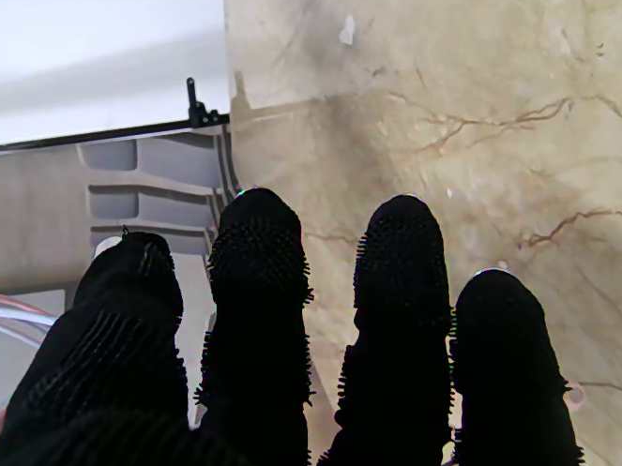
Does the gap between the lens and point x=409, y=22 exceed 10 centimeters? yep
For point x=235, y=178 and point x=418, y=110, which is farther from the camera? point x=235, y=178
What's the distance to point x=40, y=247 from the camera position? 79.1 centimeters
